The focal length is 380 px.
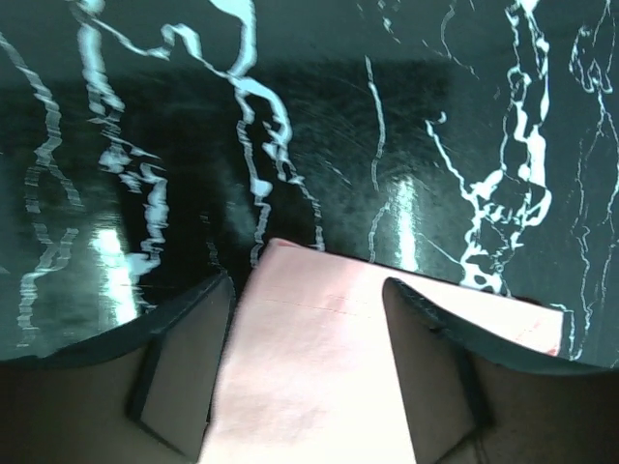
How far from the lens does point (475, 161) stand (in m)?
0.179

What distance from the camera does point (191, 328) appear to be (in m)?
0.099

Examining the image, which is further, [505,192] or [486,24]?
[505,192]

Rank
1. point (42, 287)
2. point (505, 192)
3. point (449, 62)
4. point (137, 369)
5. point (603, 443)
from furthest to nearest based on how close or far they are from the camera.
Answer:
1. point (505, 192)
2. point (449, 62)
3. point (42, 287)
4. point (137, 369)
5. point (603, 443)

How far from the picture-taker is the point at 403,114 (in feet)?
0.531

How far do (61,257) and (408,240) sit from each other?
0.143m

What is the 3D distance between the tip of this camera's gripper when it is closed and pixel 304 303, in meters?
0.020

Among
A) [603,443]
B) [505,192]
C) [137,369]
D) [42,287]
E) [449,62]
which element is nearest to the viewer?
[603,443]

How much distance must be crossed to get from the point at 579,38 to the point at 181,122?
0.623ft

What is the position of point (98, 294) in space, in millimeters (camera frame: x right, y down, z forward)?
(-81, 22, 142)

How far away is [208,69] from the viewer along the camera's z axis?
134mm

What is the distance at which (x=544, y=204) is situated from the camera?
19.9cm

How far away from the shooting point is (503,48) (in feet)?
0.553

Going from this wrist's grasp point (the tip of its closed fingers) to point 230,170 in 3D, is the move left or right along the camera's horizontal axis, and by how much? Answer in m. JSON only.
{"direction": "left", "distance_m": 0.029}

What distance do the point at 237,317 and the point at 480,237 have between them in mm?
126

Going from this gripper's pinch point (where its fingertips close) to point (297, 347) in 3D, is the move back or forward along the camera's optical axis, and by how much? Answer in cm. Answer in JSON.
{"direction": "forward", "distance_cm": 2.3}

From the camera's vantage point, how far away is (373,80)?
15.4cm

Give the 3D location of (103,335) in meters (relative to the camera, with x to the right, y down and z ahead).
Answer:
(-0.046, 0.022, 0.083)

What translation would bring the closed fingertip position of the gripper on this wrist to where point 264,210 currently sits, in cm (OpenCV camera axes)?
(-1.7, -3.0, 0.4)

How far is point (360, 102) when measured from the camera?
0.508ft

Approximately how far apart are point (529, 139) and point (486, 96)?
0.035m

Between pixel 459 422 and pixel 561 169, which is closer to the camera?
pixel 459 422

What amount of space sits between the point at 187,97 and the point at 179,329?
0.085 meters

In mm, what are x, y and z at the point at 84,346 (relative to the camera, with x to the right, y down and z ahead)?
(-45, 22, 74)

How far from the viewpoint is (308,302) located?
167 mm

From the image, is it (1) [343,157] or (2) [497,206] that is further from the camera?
(2) [497,206]
